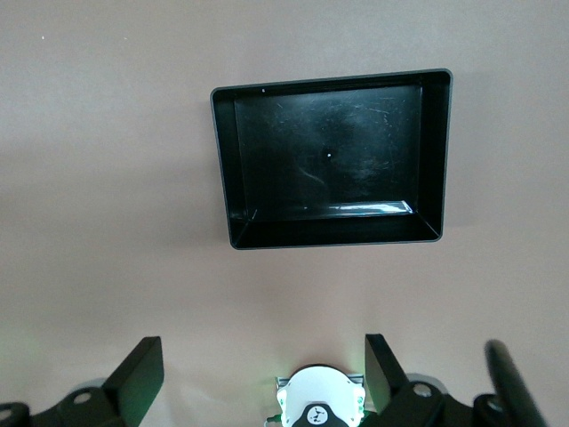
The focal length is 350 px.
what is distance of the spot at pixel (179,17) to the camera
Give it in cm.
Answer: Its depth is about 52.5cm.
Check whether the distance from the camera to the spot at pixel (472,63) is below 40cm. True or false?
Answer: False.
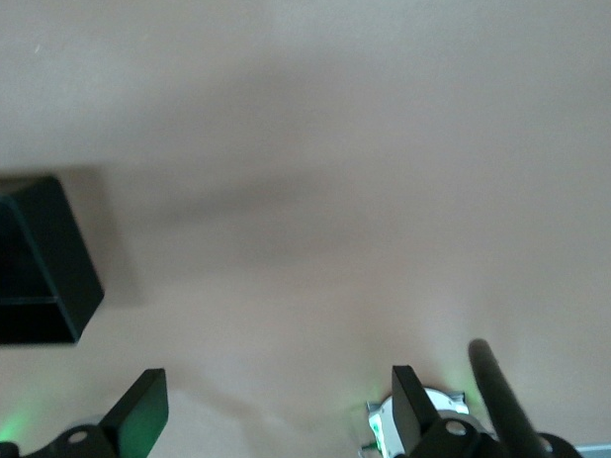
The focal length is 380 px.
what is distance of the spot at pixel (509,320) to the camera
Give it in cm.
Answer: Its depth is about 62.2cm.
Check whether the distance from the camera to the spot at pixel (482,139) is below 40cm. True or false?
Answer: False.
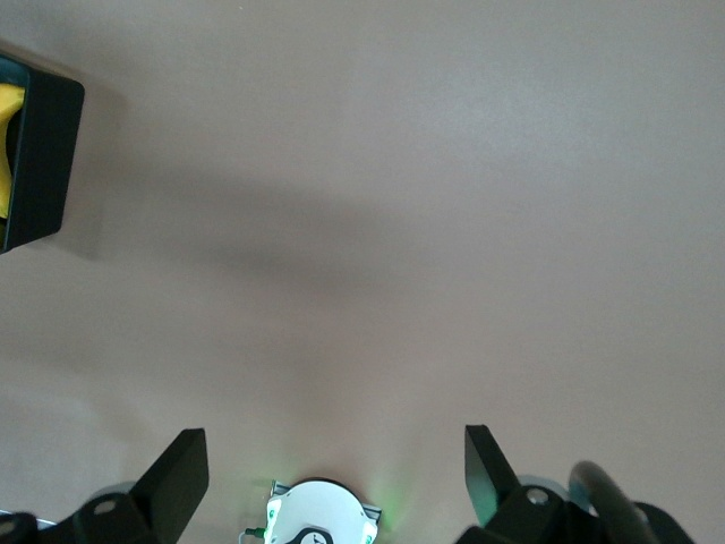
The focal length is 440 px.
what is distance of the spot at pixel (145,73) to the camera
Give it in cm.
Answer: Its depth is about 57.3cm.
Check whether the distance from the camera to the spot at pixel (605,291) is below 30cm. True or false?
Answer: False.
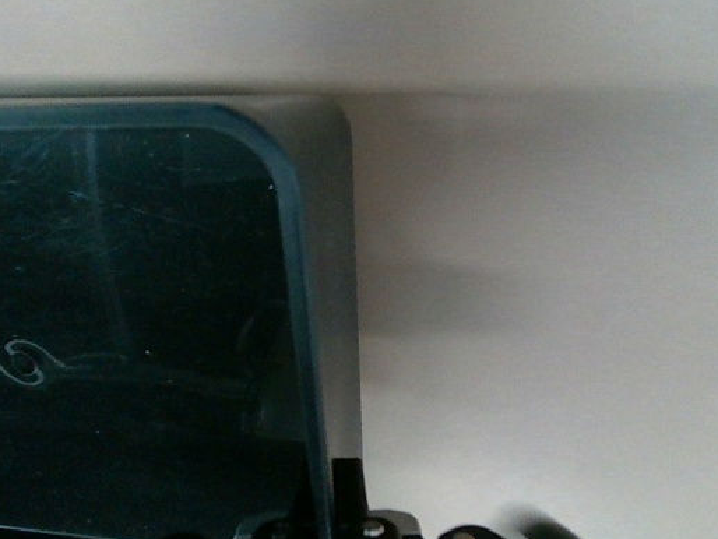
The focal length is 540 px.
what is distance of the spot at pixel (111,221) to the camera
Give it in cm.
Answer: Its depth is about 20.7cm.
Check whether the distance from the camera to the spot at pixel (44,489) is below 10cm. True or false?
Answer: False.
